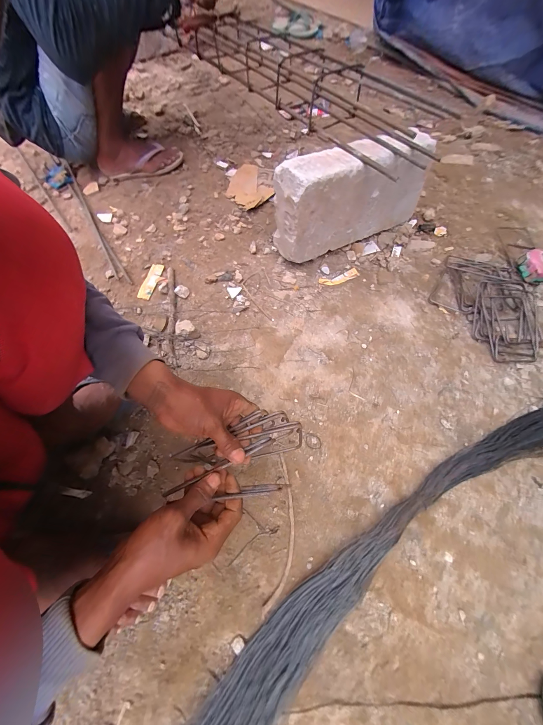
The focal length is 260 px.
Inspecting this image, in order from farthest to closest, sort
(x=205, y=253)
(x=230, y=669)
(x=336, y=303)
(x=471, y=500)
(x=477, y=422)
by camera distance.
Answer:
(x=205, y=253), (x=336, y=303), (x=477, y=422), (x=471, y=500), (x=230, y=669)

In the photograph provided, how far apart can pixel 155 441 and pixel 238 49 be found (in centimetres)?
123.1

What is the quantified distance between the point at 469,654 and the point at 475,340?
522mm

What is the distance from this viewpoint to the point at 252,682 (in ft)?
1.100

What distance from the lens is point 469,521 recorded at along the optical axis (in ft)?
1.349

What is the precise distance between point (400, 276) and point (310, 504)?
58.2cm

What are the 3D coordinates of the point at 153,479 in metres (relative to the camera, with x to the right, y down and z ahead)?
(-0.207, 0.204, 0.471)

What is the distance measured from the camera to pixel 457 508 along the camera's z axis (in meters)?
0.420

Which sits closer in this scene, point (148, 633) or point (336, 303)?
point (148, 633)

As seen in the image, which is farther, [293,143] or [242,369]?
[293,143]

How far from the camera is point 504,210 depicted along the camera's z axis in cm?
75.9

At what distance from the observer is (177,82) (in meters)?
1.393

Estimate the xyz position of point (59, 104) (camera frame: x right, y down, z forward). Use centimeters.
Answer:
(-58.8, -72.0, 71.8)

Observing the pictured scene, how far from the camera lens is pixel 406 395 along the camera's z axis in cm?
51.9

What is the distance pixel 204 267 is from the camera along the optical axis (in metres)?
0.722

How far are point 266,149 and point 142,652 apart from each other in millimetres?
1344

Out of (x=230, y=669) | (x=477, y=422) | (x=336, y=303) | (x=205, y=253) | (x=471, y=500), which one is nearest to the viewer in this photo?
(x=230, y=669)

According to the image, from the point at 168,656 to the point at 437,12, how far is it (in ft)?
7.679

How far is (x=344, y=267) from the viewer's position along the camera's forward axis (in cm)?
68.7

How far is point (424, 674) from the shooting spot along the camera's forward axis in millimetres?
339

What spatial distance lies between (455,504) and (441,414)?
152 millimetres

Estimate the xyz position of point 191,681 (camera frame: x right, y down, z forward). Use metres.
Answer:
(-0.101, 0.404, 0.347)

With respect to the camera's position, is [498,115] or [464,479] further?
[498,115]
